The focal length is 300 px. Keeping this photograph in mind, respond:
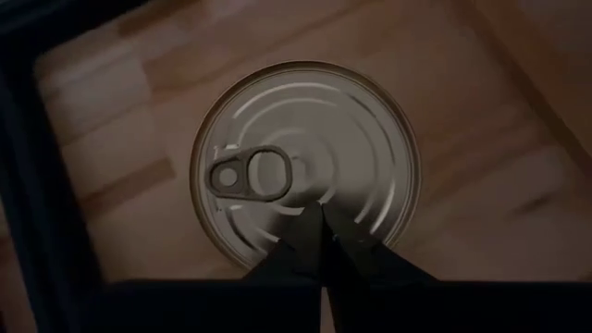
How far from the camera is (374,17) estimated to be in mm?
155

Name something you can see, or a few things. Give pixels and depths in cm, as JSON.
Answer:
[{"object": "round ridged pull-tab tin", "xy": [305, 171], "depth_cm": 11.9}]

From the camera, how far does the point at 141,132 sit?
154 mm

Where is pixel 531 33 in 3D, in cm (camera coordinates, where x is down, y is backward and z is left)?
(-6.8, -14.8, -11.6)

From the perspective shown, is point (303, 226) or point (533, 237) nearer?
point (303, 226)

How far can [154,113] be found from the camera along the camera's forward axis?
0.155 m

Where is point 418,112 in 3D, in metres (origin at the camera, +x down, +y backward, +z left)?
(-0.028, -0.147, -0.059)

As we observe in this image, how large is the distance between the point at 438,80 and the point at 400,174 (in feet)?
0.205

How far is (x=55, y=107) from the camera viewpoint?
0.160 meters

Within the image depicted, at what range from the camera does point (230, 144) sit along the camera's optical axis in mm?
121

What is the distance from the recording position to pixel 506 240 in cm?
13.6

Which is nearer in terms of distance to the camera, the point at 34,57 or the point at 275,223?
the point at 275,223

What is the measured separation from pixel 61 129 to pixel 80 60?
0.039 metres

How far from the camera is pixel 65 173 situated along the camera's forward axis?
15.4cm

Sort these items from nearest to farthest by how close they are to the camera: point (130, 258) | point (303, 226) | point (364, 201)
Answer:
1. point (303, 226)
2. point (364, 201)
3. point (130, 258)

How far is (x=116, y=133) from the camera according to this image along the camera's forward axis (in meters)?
0.155

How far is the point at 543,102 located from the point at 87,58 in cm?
23.7

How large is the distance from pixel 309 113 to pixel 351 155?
0.024m
